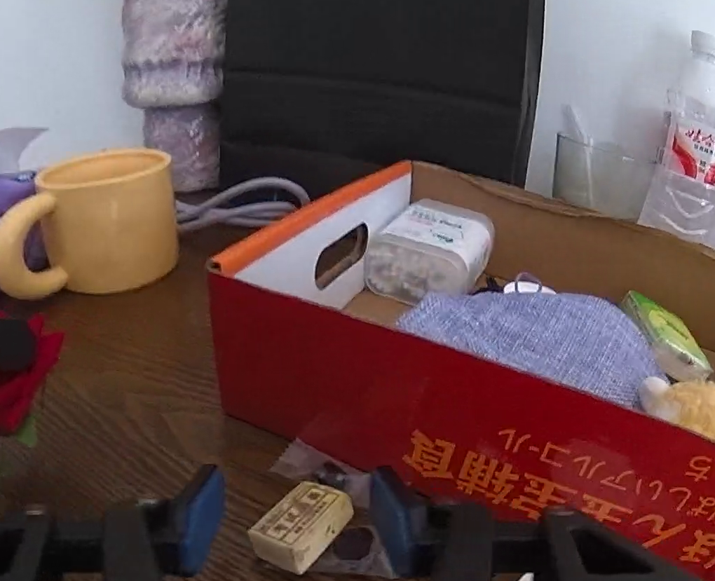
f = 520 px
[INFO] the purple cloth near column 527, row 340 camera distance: 0.22 m.
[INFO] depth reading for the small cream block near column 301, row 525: 0.16 m.
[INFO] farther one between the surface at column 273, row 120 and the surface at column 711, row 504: The surface at column 273, row 120.
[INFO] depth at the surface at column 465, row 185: 0.36 m.
